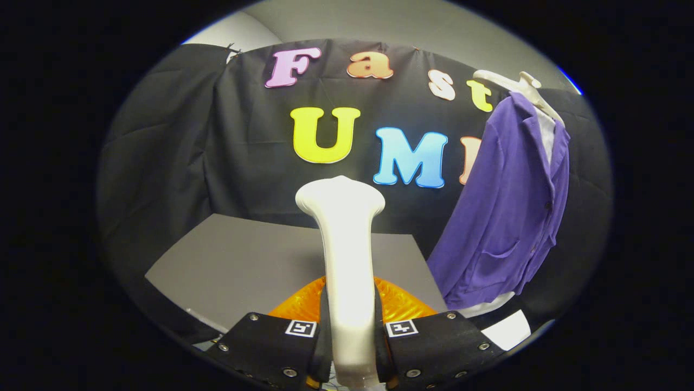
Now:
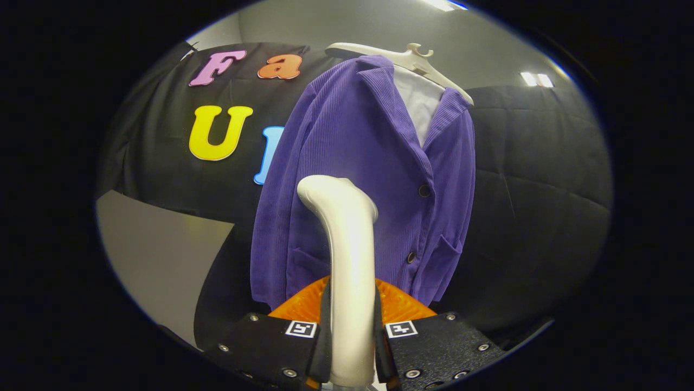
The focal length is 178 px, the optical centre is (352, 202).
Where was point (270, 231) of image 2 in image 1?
[474, 241]
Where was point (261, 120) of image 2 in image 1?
[369, 121]
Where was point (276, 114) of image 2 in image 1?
[384, 114]
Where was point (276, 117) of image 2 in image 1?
[385, 117]
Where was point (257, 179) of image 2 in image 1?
[376, 179]
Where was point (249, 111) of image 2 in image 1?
[356, 112]
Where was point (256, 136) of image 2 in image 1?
[368, 137]
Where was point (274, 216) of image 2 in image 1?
[479, 231]
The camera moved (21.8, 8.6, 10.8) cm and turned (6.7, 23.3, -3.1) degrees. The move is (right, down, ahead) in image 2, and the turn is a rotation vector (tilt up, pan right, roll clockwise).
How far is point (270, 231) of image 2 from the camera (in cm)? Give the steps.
Match in image 1: (474, 241)
Lens distortion: too large to triangulate
Depth ≈ 22.6 cm
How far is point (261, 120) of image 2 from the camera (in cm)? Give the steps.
Match in image 1: (369, 121)
Lens distortion: too large to triangulate
Depth ≈ 64.9 cm
